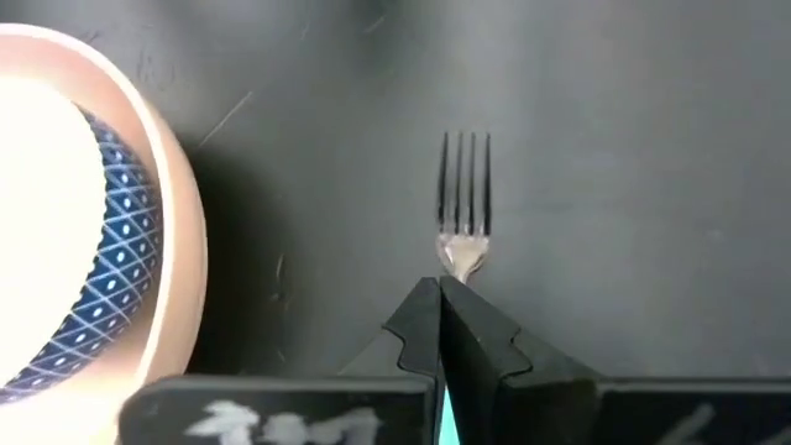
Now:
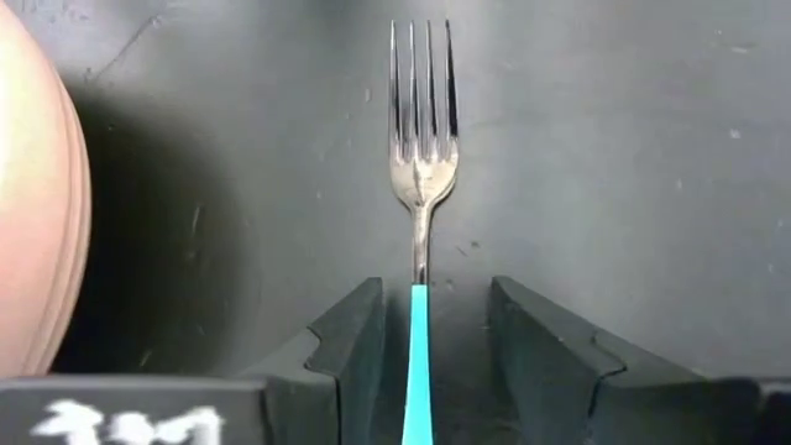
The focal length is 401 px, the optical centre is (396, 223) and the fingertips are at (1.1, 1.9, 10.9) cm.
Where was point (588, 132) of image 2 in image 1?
[595, 223]
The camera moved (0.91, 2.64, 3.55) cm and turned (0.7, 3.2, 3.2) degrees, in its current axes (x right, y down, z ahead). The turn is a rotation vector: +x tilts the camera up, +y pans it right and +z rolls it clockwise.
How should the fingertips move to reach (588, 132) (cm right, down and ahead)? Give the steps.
Match in image 1: (595, 223)
Lens distortion: small
Without the rotation = (595, 223) rotated by (-0.7, -3.2, -3.2) degrees = (568, 218)
Shift in y = 218 − 132 = 86 px
Pixels from centre = 218 − 223 = -5 px
Depth = (focal length × move down − pixels from centre × move ahead) ÷ shift = (401 × 2.64 − (-5) × 3.55) ÷ 86 = (1058.64 − (-17.75)) ÷ 86 = 1076.39 ÷ 86 = 12.5 cm
Right of the camera = (x − centre x) × depth ÷ focal length = (588 − 396) × 12.5 ÷ 401 = 6.0 cm
Down from the camera = (y − centre y) × depth ÷ focal length = (132 − 223) × 12.5 ÷ 401 = -2.8 cm
From the fingertips = (right, down, depth) − fingertips = (6.0, -2.8, 12.5) − (1.1, 1.9, 10.9) = (4.9, -4.7, 1.6) cm
Is that point where the fingertips would close? no
